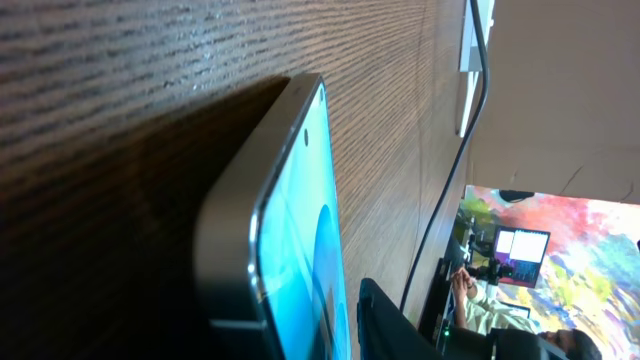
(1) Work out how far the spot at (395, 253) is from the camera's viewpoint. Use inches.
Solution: 9.4 inches
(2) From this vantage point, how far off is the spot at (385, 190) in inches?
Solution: 7.4 inches
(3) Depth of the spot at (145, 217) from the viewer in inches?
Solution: 2.2 inches
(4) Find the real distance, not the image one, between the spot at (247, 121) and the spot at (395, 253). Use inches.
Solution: 7.5 inches
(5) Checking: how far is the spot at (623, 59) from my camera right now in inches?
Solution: 24.5 inches
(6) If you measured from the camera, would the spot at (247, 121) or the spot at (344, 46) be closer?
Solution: The spot at (247, 121)
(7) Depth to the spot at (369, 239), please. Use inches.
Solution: 7.0 inches
